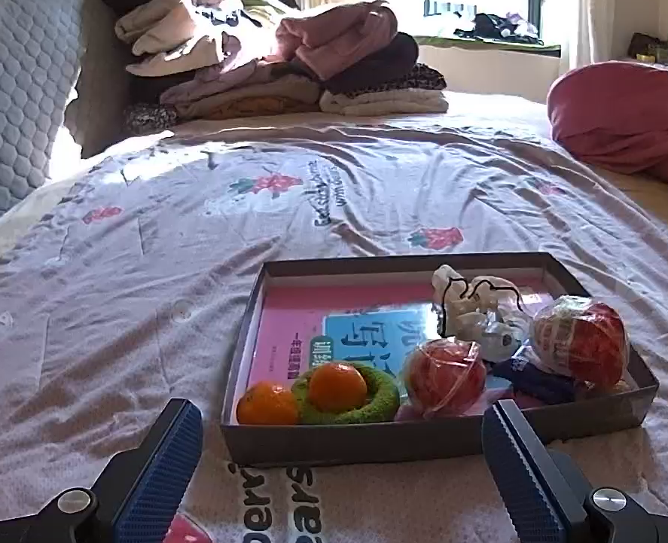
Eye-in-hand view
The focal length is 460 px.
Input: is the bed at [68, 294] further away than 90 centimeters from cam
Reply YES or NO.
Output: NO
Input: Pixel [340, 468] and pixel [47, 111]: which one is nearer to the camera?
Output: Pixel [340, 468]
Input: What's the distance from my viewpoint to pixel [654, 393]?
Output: 26.4 centimeters
